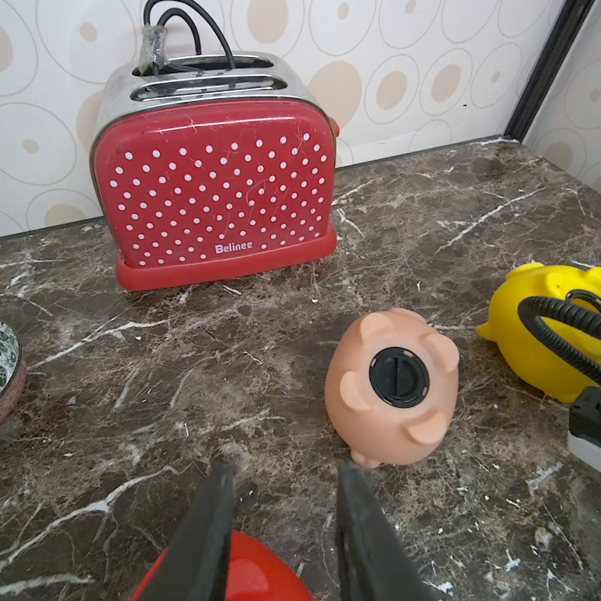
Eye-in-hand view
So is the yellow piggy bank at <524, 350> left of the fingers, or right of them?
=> Right.
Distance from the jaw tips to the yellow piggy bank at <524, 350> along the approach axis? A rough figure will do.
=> Looks like 21 centimetres.
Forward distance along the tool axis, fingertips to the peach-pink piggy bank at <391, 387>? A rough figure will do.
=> Approx. 14 centimetres.
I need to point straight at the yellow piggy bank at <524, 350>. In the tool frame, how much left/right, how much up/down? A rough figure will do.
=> The sideways and vertical offset from the gripper's axis to the yellow piggy bank at <524, 350> is 22 centimetres right and 11 centimetres down.
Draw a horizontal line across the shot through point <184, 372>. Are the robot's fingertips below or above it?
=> The robot's fingertips appear below point <184, 372> in the shot.
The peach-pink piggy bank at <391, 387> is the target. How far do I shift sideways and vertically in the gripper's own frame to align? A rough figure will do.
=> The gripper should go 8 centimetres right and 9 centimetres down.
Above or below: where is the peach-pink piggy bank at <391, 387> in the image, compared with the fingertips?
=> In the image, the peach-pink piggy bank at <391, 387> is above the fingertips.
